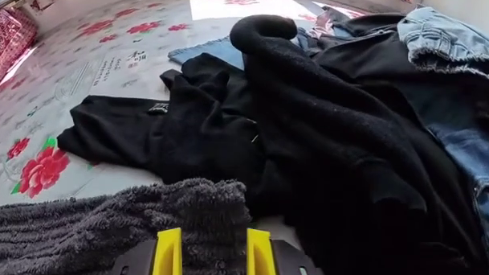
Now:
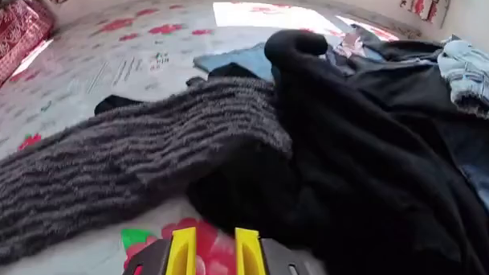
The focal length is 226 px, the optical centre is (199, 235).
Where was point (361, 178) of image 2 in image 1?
[318, 143]
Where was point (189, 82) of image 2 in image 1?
[162, 75]
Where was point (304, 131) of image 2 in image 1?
[268, 108]
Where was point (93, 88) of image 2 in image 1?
[76, 89]
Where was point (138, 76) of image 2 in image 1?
[117, 75]
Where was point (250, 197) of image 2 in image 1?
[215, 173]
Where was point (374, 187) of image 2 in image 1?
[331, 150]
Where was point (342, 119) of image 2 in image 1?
[300, 91]
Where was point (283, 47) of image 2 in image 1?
[246, 32]
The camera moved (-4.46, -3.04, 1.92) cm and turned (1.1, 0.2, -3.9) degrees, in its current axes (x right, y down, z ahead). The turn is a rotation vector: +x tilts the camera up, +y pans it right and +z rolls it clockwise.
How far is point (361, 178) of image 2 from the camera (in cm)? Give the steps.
In image 1: (318, 143)
Lens distortion: too large to triangulate
Estimated depth ≈ 23.7 cm
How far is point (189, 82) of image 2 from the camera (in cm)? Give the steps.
In image 1: (162, 75)
Lens distortion: too large to triangulate
Estimated depth ≈ 49.0 cm
